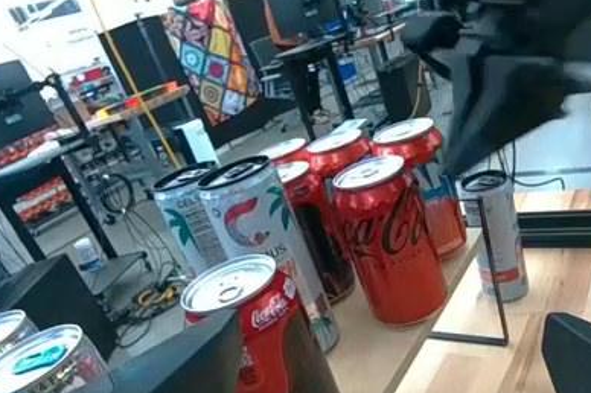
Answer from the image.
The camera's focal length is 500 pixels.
Q: Determine the physical width of the red Coca-Cola can at (376, 188).
A: 6.1 centimeters
Q: Report the longest visible dimension of the red Coca-Cola can at (376, 188).
A: 13.1 centimeters
Q: Give me the depth of the blue can at (51, 364).
A: 22.2 centimeters
Q: How far are the red Coca-Cola can at (376, 188) and the blue can at (51, 364) from each other?
A: 22.1 centimeters
Q: Depth reading at the red Coca-Cola can at (376, 188)?
A: 34.7 centimeters
